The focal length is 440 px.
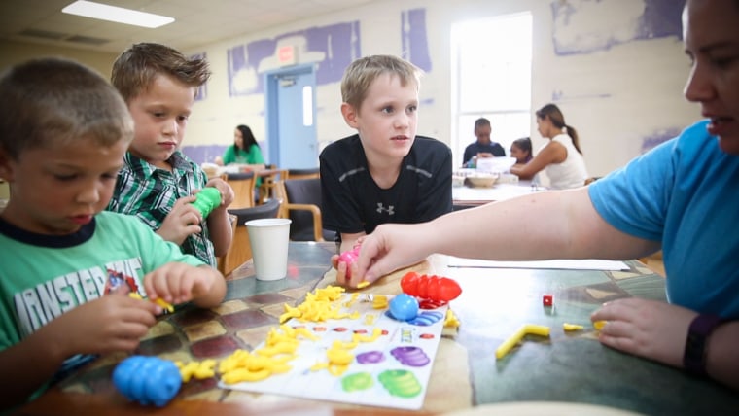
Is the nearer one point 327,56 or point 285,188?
point 285,188

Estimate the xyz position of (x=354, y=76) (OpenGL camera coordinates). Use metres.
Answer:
(-0.06, 0.54, -1.83)

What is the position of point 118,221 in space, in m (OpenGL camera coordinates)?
(-0.56, -0.03, -0.99)

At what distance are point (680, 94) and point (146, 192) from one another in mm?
5128

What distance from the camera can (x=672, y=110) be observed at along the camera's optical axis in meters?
4.59

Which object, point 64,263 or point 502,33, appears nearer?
point 64,263

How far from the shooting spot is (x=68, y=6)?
6227 millimetres

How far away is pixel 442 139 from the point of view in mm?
5891

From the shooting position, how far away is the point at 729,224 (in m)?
0.68

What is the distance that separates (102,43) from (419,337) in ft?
32.0

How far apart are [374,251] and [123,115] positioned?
1.85ft

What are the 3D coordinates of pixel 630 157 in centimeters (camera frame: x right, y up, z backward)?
(284, 55, -484)

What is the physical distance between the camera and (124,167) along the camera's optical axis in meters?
1.31

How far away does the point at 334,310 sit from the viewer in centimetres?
83

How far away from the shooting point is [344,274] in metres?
1.02

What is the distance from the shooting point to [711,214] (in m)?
0.71

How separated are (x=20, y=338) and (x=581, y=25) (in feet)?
17.9

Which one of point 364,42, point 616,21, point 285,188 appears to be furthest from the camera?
point 364,42

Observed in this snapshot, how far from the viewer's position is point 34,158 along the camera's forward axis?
0.76 metres

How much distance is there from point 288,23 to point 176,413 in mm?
7424

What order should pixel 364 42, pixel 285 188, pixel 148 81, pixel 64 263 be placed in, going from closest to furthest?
pixel 64 263 → pixel 148 81 → pixel 285 188 → pixel 364 42

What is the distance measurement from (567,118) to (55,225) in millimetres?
5173

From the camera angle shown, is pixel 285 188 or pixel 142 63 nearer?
pixel 142 63
